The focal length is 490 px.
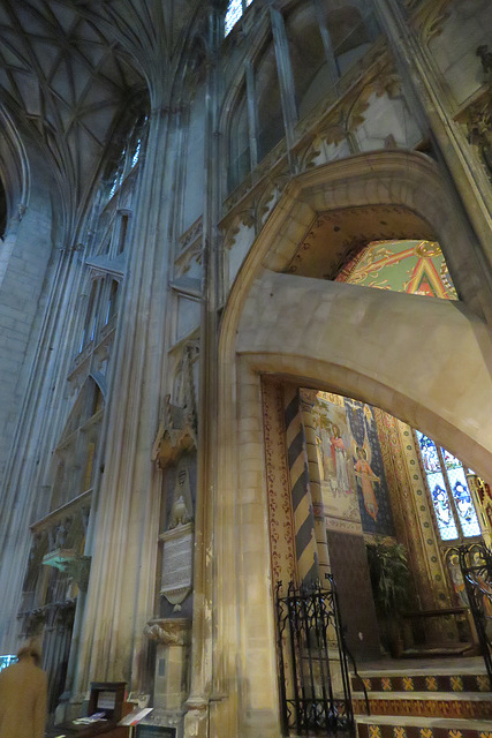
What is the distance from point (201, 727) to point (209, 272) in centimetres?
538

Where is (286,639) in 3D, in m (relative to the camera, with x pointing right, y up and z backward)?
(0.39, -2.62, -4.75)

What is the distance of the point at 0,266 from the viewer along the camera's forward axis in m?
13.9

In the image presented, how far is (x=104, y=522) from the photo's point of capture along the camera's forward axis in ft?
20.7

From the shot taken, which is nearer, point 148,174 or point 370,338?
point 370,338

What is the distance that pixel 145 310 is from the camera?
8031 millimetres

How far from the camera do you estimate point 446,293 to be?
11211 mm

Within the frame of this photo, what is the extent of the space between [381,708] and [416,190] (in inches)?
187

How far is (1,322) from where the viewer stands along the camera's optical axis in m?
12.9

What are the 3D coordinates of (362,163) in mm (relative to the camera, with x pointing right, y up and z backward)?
(1270, 2245, -5355)

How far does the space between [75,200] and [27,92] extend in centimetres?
346

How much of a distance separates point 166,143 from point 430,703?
33.1 ft

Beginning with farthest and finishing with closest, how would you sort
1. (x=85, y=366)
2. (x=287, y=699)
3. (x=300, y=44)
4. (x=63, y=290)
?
1. (x=63, y=290)
2. (x=85, y=366)
3. (x=300, y=44)
4. (x=287, y=699)

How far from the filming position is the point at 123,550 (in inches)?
239

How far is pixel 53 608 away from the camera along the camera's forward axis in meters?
7.70

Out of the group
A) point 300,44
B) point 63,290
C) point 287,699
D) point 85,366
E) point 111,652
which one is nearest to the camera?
point 287,699

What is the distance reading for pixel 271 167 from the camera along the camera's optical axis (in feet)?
22.7

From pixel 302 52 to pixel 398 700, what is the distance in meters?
9.26

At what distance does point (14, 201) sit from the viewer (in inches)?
619

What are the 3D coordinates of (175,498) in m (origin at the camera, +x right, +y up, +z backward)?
(-0.86, -1.59, -6.01)

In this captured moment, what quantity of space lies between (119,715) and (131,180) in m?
11.8

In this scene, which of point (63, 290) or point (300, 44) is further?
point (63, 290)

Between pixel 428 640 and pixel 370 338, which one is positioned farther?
pixel 428 640
